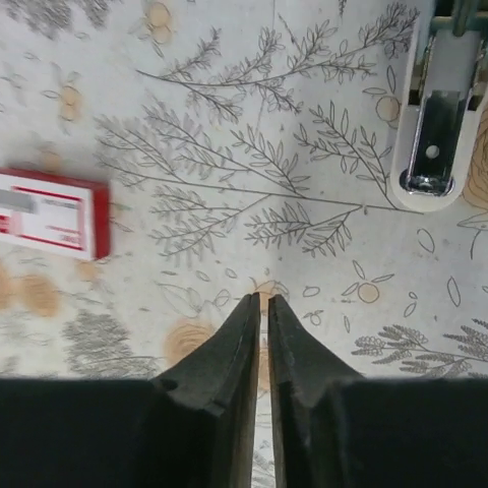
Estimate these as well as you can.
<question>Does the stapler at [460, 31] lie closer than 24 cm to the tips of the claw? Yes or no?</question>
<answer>yes</answer>
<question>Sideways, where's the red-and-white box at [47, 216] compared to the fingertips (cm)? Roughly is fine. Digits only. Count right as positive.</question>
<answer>-11</answer>
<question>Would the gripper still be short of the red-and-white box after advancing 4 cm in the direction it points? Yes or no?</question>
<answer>yes</answer>
